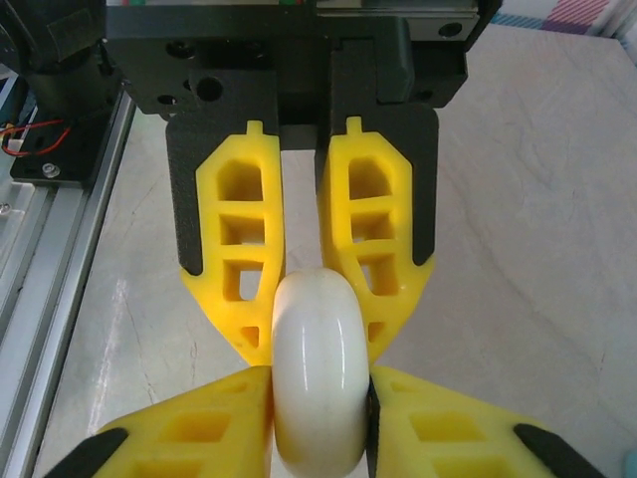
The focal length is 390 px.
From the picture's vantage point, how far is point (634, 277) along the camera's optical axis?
15.58 inches

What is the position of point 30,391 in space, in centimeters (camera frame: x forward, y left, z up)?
(27.0, 19.7, -10.5)

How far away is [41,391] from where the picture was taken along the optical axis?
10.67 inches

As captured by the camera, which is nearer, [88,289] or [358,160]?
[358,160]

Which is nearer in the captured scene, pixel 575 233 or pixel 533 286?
pixel 533 286

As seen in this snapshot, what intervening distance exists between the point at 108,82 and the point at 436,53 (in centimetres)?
37.1

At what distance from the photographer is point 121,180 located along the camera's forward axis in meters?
0.37

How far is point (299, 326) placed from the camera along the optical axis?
0.08 meters

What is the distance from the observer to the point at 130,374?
28.7cm

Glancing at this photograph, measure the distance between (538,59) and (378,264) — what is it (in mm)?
634

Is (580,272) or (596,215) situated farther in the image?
(596,215)

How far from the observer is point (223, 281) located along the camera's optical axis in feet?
0.31

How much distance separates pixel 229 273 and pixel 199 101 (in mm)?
41

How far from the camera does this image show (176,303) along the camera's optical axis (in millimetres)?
318

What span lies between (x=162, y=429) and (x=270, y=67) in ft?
0.28

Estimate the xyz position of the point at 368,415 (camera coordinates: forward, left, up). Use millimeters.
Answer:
(81, -11, -37)

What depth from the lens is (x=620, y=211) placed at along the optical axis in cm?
44.0

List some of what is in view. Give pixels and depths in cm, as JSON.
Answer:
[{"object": "case", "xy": [319, 349], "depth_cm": 7.7}]
